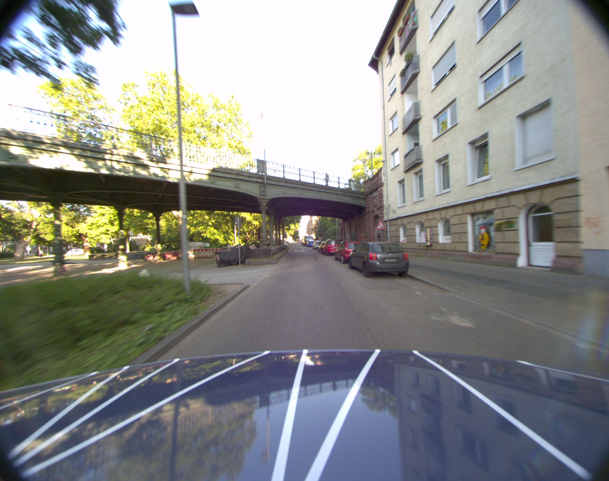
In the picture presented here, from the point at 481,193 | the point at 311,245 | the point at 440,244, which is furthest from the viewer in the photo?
the point at 311,245

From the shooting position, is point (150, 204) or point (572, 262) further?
point (150, 204)

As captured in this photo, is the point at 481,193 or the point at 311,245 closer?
the point at 481,193

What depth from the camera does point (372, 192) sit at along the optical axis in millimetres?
21606

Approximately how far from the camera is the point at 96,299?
13.4 ft

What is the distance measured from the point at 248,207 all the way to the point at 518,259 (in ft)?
67.3

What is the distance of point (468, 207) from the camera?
34.0 feet

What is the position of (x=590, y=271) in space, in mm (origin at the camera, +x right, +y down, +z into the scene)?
(8295, 847, 6238)

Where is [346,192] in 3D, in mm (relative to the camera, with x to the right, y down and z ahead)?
(4110, -5045, 21478)

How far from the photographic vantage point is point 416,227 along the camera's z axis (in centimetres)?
1465

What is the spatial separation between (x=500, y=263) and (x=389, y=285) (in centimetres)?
514

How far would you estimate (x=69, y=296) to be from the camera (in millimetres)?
3968

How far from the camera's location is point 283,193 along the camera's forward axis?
56.0ft

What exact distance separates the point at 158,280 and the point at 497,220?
12417 millimetres

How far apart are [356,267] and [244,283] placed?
16.5 ft

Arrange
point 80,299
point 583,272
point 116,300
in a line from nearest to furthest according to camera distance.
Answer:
point 80,299 → point 116,300 → point 583,272

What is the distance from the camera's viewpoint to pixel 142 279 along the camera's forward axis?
566 cm

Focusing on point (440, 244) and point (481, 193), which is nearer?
point (481, 193)

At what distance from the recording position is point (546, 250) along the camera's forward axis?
298 inches

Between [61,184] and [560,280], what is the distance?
888 inches

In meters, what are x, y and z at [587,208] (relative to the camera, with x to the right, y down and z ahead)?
(8.19, -1.01, 6.22)

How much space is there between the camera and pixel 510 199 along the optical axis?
8.39 metres

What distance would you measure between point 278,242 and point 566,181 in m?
21.0
